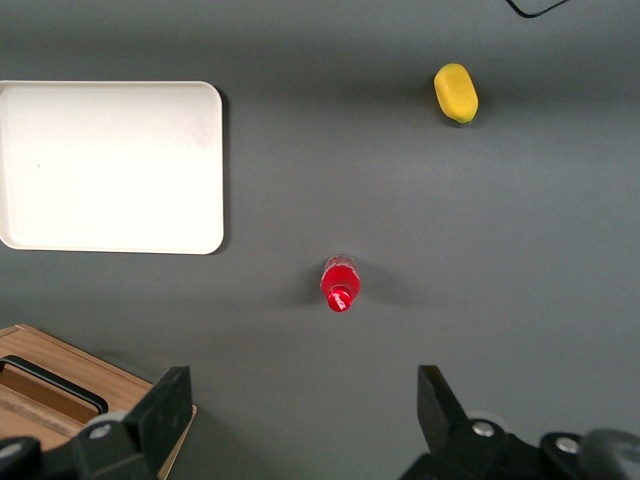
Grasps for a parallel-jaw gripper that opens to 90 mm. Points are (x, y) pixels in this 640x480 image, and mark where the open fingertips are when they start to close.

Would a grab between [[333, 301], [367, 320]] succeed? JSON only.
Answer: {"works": false, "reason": "finger_hits_object"}

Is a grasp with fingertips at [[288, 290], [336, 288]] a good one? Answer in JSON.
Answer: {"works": false, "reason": "finger_hits_object"}

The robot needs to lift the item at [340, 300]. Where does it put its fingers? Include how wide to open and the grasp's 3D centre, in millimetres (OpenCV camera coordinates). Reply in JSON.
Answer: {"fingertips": [[316, 289], [364, 289]], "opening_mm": 58, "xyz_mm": [19, 59, 467]}

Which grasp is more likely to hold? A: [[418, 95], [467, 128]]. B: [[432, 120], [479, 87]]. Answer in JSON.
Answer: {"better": "B", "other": "slips"}

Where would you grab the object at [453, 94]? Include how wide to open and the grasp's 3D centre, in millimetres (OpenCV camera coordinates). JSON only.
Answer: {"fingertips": [[428, 79], [478, 111]], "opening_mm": 89, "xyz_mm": [191, -216, 571]}

